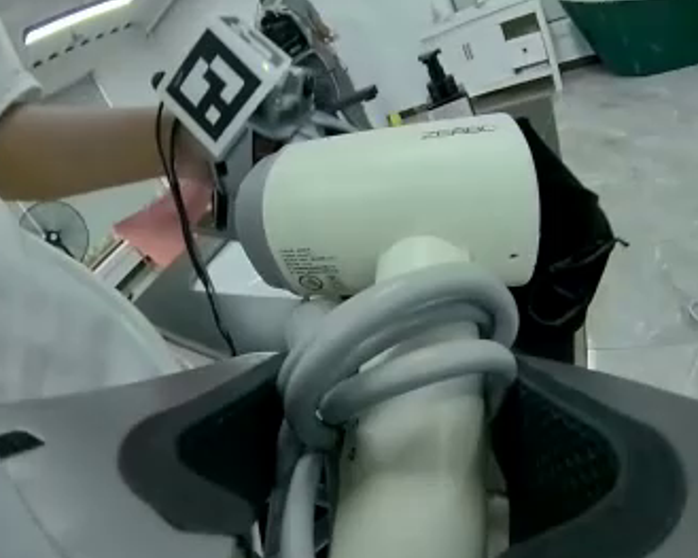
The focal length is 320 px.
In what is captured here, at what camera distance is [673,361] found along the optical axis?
649 mm

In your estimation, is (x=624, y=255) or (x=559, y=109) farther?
(x=559, y=109)

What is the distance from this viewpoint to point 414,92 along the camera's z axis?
286.6cm

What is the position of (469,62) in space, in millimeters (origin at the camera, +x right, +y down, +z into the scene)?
(926, -1663, 2006)

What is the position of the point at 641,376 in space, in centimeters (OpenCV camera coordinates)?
(78.3, 32.1, 69.2)

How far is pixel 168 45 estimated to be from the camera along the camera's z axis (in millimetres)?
3752

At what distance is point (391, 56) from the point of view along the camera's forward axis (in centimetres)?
267.2

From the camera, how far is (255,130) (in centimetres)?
18.9

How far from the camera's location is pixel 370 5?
7.773 feet

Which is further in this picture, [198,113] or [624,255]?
[624,255]

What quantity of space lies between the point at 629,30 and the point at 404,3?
1.985m

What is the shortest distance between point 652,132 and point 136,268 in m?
5.026

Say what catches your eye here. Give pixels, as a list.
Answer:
- grey cord (404, 306)

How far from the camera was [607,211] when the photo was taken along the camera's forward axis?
105.3 centimetres

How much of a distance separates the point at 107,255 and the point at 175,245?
9.822 feet

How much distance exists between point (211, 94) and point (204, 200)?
58.86 inches

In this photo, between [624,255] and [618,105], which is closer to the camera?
[624,255]

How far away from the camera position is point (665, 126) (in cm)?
106.3
